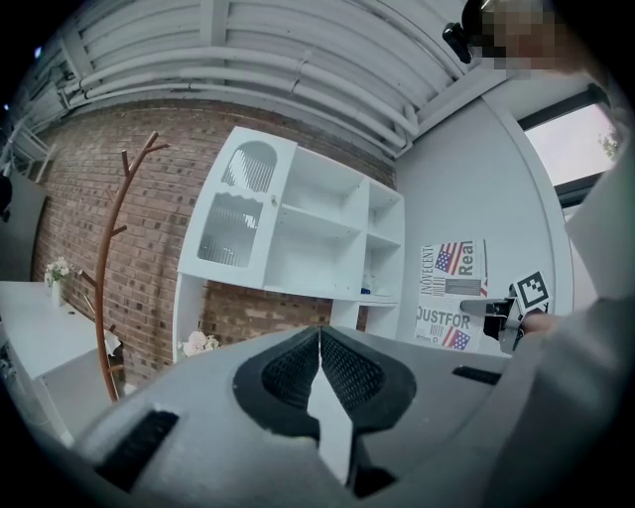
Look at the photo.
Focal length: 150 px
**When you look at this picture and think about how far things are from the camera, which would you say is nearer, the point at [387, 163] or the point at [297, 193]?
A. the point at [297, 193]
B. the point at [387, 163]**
A

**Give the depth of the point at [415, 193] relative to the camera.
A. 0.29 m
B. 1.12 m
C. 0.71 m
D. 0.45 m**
B

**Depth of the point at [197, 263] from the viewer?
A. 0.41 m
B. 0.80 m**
A

